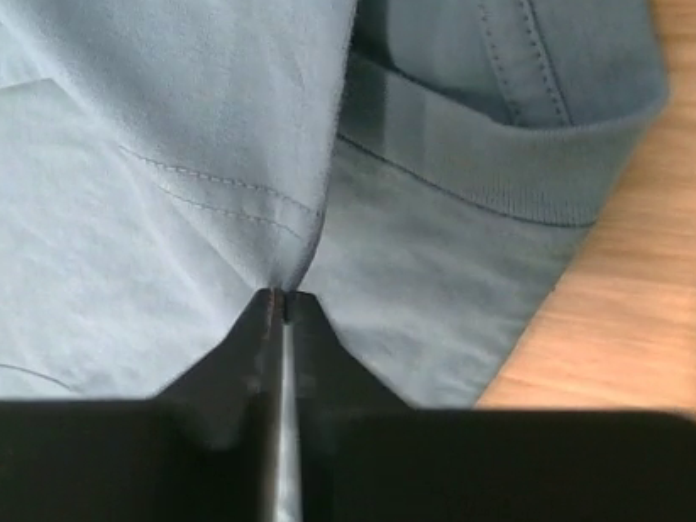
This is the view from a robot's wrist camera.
**depth from camera for pixel <368, 329>
Use inches. Roughly is fine.**
approximately 7 in

**How far away does pixel <85, 377> sit from the point where this was shot in inches? Roughly is fine.**
approximately 11 in

**If I drew a straight line from pixel <603, 9> to pixel <373, 29>, how long would it be in inches? Roughly is fine.**
approximately 2 in

**Find the depth of pixel <373, 29>. Use inches. Roughly is fine.**
approximately 6 in

**What depth would a depth sensor at the camera report for pixel <615, 173> in inches? Roughly is fine.**
approximately 5 in

**Compute the depth of pixel <603, 9> in camera coordinates. Use inches. Roughly is fine.**
approximately 5 in

**Check whether the distance from the camera to pixel <483, 234> exceeds 3.8 in.**
yes

